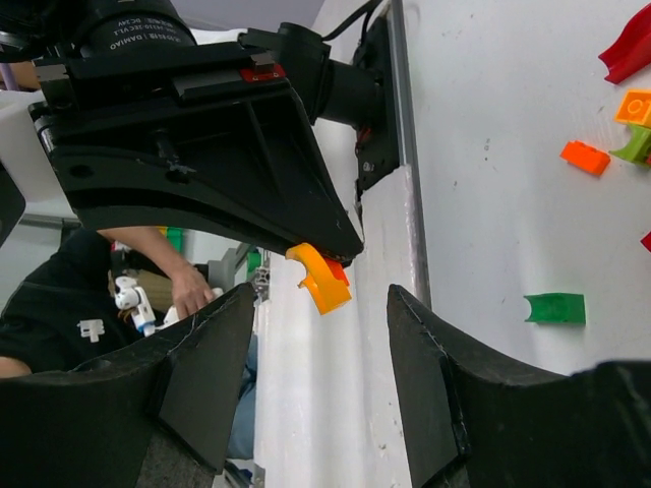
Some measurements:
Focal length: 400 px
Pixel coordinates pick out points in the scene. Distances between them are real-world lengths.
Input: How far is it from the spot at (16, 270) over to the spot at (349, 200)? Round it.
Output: ~255 centimetres
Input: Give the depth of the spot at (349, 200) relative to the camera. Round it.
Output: I'd estimate 52 centimetres.
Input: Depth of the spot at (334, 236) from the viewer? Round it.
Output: About 17 centimetres.
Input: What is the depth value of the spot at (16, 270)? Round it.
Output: Maybe 227 centimetres.
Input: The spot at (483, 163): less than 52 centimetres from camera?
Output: Yes
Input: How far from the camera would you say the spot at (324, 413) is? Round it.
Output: The camera is 53 centimetres from the spot at (324, 413).
